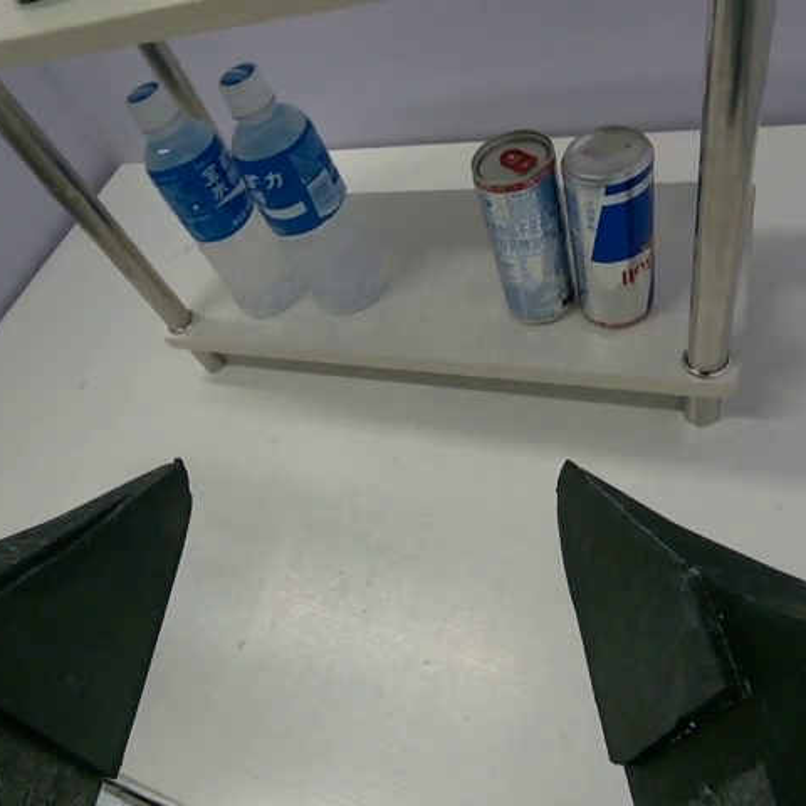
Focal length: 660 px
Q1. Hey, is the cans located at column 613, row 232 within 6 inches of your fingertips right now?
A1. no

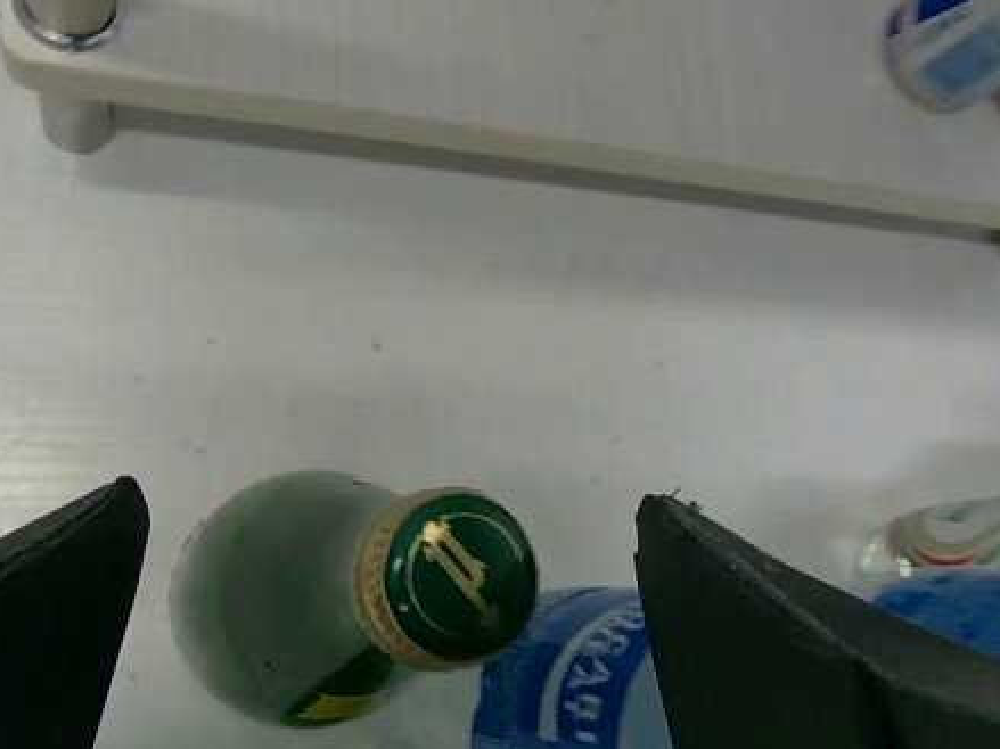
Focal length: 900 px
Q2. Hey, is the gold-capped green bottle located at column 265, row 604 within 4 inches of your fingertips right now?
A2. yes

